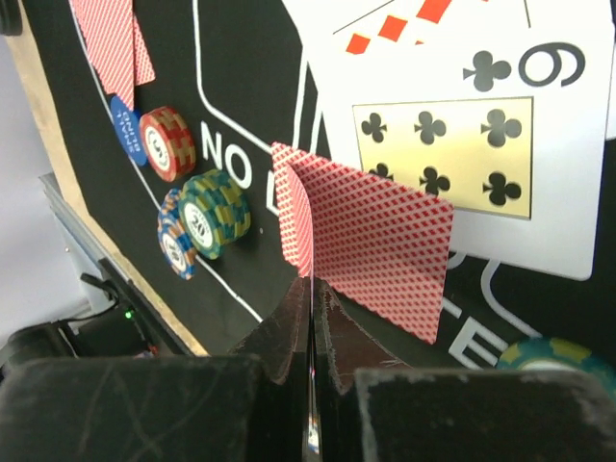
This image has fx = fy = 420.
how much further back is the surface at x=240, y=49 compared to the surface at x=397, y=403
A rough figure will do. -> 14 cm
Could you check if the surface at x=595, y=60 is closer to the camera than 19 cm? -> yes
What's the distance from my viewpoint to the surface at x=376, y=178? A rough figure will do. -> 15 cm
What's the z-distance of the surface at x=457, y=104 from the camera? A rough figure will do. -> 11 cm
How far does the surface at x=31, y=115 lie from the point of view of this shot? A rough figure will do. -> 57 cm
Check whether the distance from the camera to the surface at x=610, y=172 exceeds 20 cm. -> no
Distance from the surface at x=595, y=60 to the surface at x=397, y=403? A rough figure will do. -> 9 cm
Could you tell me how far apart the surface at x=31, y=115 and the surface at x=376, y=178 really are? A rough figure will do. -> 60 cm
